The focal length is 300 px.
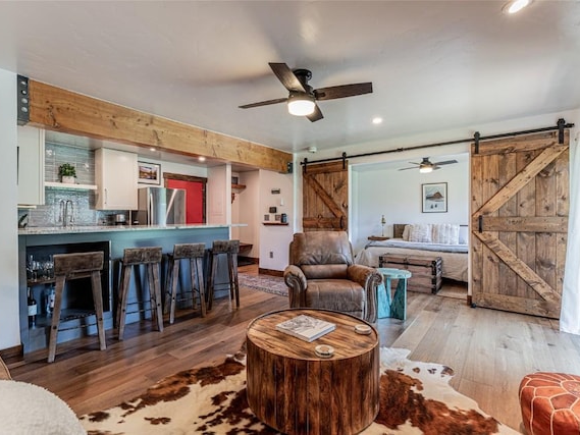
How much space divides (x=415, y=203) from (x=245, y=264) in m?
4.41

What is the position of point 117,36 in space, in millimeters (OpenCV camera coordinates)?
(-1169, -1229, 1995)

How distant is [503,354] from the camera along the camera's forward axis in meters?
2.71

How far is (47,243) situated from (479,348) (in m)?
4.12

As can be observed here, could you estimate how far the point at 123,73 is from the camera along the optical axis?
8.29ft

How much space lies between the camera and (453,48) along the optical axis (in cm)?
223

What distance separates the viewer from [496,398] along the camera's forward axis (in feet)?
6.69

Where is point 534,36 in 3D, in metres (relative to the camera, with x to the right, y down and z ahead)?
(1.65, -1.23, 2.08)

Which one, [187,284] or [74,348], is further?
[187,284]

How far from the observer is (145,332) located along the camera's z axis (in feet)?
10.1

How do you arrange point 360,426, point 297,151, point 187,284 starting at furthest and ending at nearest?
point 297,151, point 187,284, point 360,426

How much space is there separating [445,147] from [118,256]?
452 cm

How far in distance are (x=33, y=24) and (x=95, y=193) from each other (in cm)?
371

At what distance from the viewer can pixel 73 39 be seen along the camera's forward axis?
2025mm

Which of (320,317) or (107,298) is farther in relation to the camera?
(107,298)

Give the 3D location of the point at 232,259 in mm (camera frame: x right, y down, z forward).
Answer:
(-778, 565, 4039)

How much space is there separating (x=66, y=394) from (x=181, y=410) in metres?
0.86

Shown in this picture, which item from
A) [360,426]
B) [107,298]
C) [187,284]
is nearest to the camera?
[360,426]

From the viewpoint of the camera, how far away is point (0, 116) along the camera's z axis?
2.43 m

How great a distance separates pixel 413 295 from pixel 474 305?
0.81 meters

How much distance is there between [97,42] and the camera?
6.77ft

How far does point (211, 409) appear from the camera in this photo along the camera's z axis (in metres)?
1.84

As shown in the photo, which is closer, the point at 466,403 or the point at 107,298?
the point at 466,403
